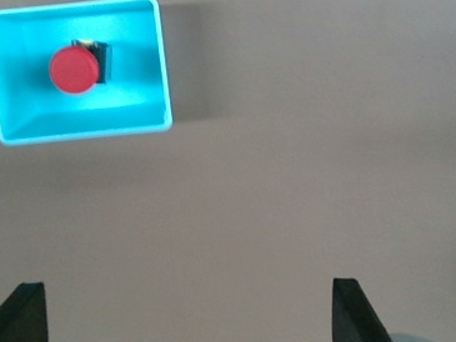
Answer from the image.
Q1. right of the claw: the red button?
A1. no

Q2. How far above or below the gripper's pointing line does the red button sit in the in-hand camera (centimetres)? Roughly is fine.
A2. up by 8 centimetres

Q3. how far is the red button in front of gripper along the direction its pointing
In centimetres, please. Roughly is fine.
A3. about 22 centimetres

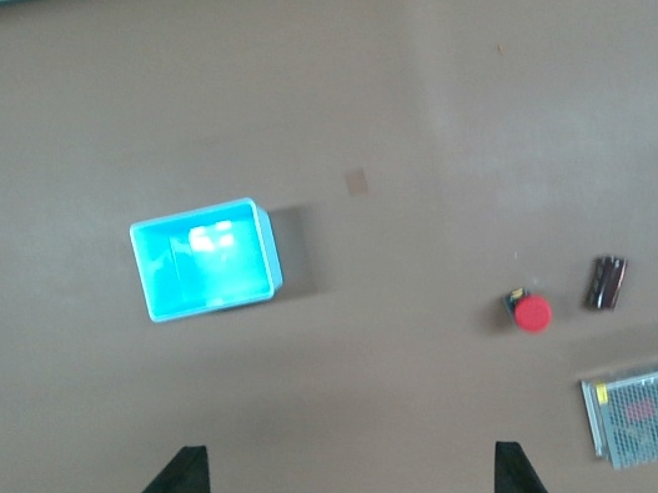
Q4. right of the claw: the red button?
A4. yes

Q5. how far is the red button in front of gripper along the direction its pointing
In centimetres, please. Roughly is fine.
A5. about 35 centimetres

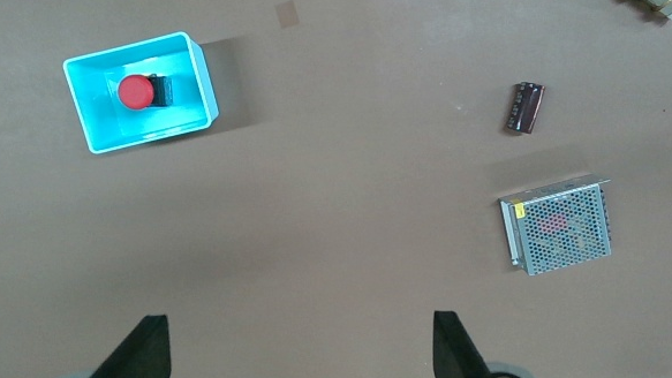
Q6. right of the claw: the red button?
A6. no

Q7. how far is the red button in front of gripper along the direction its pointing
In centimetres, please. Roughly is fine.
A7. about 33 centimetres

